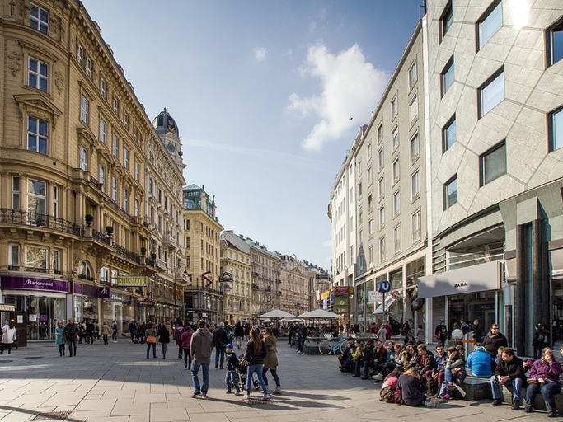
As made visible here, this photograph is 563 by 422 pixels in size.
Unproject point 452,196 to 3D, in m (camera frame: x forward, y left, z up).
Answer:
(27.40, -8.11, 0.68)

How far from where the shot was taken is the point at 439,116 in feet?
94.2

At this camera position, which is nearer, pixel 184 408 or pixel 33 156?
pixel 184 408

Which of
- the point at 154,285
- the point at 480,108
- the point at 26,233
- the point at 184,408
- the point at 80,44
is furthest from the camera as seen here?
the point at 154,285

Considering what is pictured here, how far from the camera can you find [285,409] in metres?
11.7

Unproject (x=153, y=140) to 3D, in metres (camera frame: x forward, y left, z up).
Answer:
(61.11, 13.44, 7.42)

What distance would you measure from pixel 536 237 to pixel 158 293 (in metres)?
49.0

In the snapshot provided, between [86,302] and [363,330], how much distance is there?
2387cm

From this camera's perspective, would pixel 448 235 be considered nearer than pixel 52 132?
Yes

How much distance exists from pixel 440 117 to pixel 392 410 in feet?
65.2

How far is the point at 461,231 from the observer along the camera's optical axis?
25825 millimetres

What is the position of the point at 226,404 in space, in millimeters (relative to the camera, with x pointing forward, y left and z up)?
(12163, 1158, -4057)

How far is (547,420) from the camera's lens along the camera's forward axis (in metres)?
10.4

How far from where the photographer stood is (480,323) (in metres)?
25.7

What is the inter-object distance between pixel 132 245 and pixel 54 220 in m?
17.7

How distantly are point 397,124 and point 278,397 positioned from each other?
2883cm

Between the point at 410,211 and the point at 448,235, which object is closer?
the point at 448,235

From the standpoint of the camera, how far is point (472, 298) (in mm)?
26255

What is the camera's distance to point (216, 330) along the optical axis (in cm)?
1790

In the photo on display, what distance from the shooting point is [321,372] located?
19.4 metres

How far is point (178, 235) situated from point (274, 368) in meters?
62.8

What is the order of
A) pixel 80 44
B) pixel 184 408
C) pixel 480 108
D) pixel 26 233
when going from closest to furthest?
pixel 184 408 → pixel 480 108 → pixel 26 233 → pixel 80 44

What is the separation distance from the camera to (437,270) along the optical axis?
98.8ft
